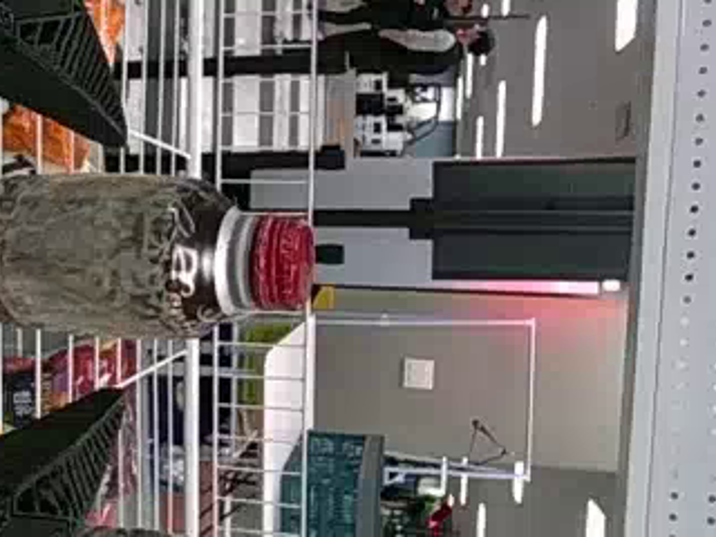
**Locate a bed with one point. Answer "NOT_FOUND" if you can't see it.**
NOT_FOUND

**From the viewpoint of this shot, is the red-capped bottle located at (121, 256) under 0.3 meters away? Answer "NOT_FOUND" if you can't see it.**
Yes

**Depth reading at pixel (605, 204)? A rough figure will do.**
1.3 meters

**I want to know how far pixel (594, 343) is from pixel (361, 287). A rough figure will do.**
1.0 meters

